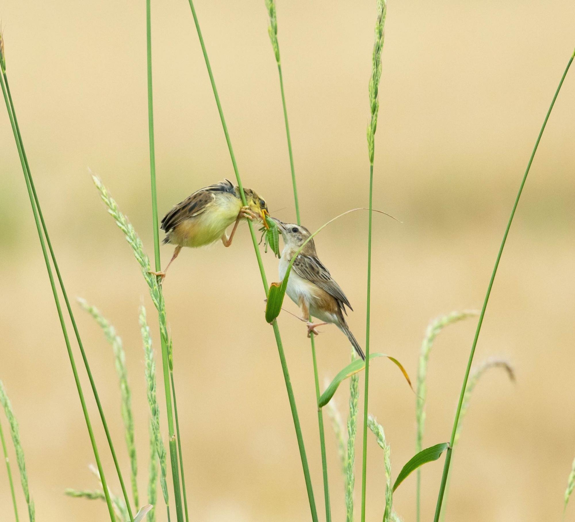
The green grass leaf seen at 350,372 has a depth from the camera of 63.2 cm.
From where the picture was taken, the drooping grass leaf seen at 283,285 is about 61.7 cm away.
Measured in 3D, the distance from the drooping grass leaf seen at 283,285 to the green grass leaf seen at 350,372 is 7.8 cm.
